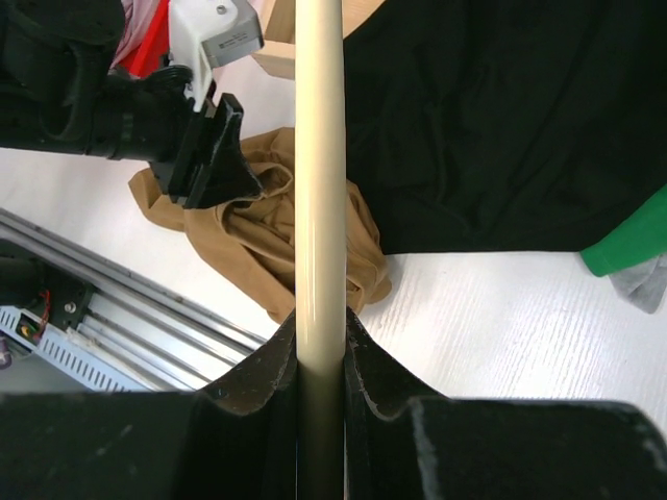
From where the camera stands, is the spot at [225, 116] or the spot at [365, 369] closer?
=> the spot at [365, 369]
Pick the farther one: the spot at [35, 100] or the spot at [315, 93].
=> the spot at [35, 100]
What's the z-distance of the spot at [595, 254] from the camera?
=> approx. 33.5 centimetres
